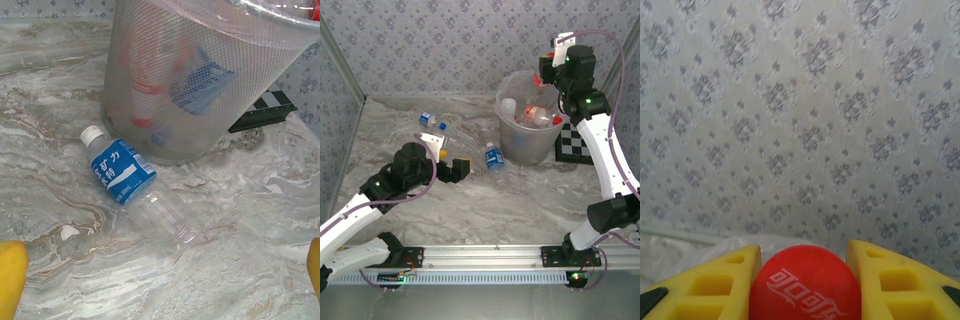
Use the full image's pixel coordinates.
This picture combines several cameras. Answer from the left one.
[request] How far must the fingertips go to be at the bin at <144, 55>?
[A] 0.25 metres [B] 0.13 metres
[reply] A
